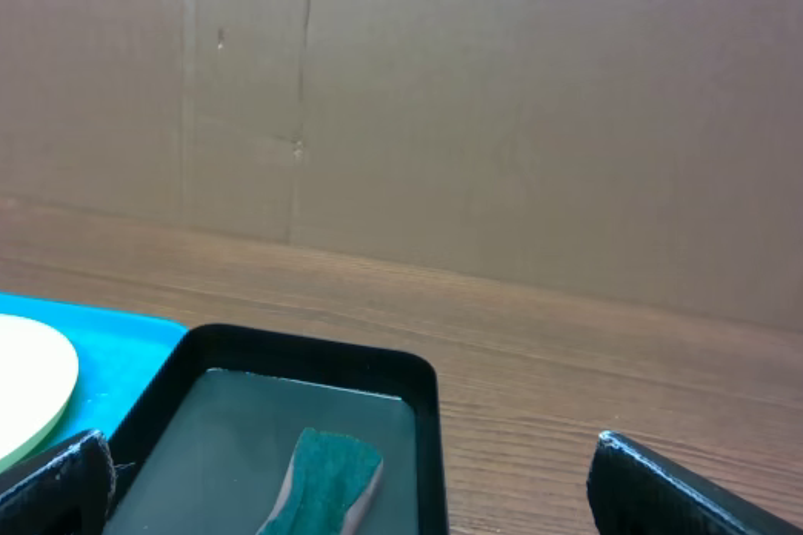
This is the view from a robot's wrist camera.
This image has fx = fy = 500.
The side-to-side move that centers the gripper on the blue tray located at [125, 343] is 18.7 centimetres left.
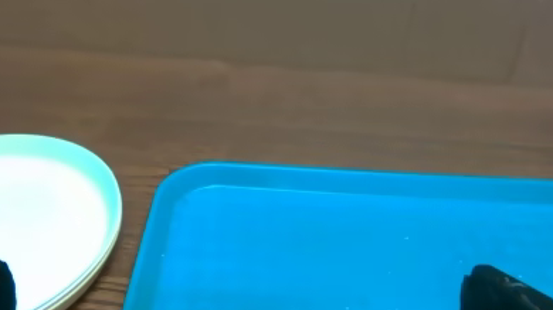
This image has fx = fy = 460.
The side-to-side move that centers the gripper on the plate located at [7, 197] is 17.9 centimetres left.
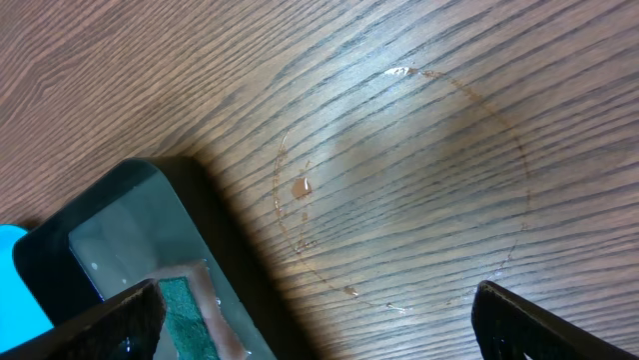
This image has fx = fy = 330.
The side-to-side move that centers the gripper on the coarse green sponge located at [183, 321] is 10.0 centimetres left.
